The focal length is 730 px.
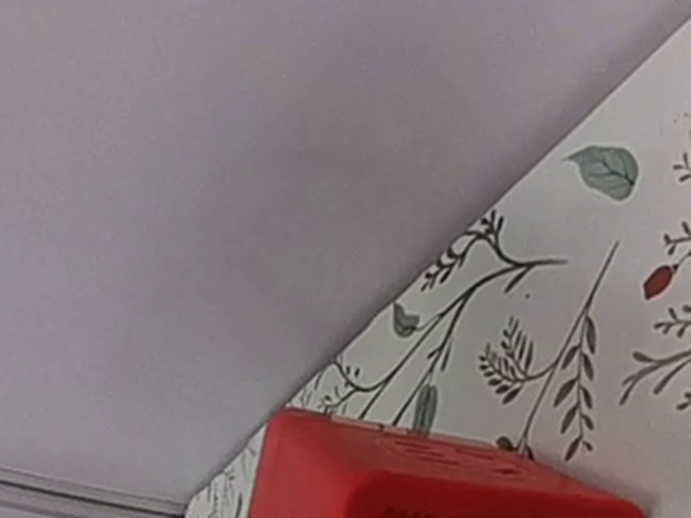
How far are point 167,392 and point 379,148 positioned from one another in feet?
0.755

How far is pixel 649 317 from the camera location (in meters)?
0.135

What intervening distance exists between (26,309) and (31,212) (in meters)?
0.083

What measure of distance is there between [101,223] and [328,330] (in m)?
0.105

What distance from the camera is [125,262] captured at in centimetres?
26.9

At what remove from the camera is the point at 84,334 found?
0.328 metres

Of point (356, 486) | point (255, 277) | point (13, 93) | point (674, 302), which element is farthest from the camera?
point (255, 277)

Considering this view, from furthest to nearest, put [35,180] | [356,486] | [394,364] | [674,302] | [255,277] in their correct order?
1. [255,277]
2. [394,364]
3. [35,180]
4. [674,302]
5. [356,486]

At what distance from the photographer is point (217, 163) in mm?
217

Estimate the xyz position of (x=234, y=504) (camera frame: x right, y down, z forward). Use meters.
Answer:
(-0.071, 0.150, 0.430)

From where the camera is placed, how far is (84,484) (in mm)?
599

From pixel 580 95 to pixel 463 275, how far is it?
2.67 inches

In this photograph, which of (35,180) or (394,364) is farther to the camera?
(394,364)

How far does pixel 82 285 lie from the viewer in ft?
0.944

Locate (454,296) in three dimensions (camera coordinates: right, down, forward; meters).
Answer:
(0.033, 0.011, 0.221)

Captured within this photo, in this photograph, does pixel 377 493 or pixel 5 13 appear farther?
pixel 5 13

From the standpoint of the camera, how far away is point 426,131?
0.198 metres

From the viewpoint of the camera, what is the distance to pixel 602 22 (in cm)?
15.8

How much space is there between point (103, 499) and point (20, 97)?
0.509m

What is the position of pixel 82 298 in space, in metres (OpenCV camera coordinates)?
(-0.113, 0.016, 0.299)

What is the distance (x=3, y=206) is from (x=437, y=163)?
0.153 meters

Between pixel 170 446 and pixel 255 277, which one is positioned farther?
pixel 170 446

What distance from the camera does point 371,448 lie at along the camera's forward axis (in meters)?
0.120
